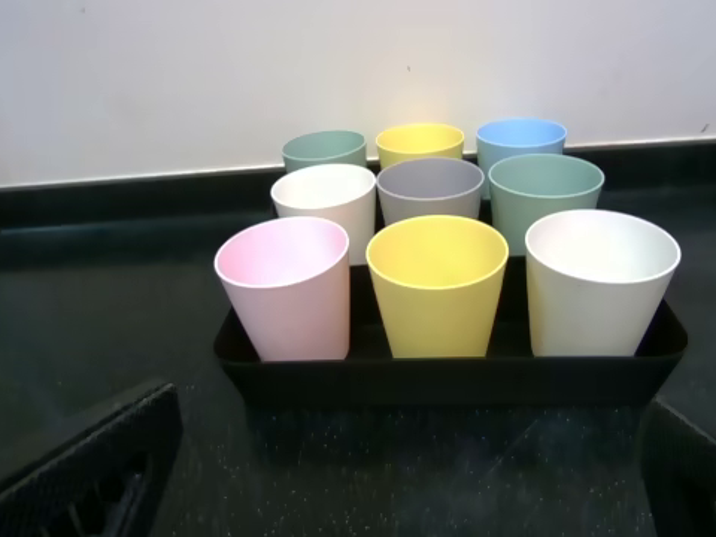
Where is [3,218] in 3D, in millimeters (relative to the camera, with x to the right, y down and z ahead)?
(-405, -57, 574)

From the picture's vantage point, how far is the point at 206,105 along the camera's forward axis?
1.681ft

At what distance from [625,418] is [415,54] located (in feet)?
1.235

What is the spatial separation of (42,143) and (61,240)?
4.22 inches

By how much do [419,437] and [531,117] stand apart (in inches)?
14.78

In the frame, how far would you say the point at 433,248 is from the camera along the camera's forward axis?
0.304m

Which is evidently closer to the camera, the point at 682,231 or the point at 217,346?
the point at 217,346

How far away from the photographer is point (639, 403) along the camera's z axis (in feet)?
0.866

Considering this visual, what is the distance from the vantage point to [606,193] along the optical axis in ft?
1.634

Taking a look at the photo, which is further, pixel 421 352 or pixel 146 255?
pixel 146 255

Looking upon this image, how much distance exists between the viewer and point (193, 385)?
326 mm

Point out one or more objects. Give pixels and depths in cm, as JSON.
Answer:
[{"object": "black rectangular tray", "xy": [442, 379], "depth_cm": 27.1}]

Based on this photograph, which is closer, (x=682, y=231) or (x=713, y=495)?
(x=713, y=495)

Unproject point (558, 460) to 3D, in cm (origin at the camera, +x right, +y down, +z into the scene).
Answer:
(10.4, 9.9, 24.3)

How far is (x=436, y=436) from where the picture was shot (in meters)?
0.266

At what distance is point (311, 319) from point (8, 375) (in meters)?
0.246

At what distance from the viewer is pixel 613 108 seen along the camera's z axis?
1.605ft

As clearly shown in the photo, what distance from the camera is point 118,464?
0.267 ft
